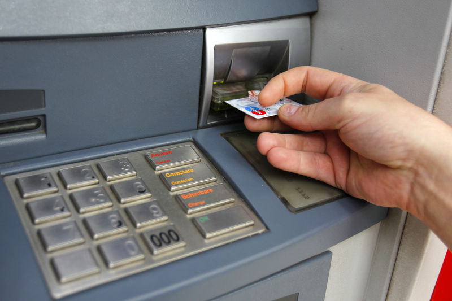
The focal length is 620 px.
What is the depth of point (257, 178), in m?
0.452
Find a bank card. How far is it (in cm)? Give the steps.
Pixel: (257, 108)
Edges: (224, 101), (300, 105)
Apparent span = sqrt((300 - 224)**2 + (105 - 101)**2) = 76 px
Physical span ~ 5.9 cm
Depth = focal length * physical span / apparent span = 620 * 5.9 / 76 = 48.1 cm
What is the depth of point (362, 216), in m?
0.455
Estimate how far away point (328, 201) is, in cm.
44.9
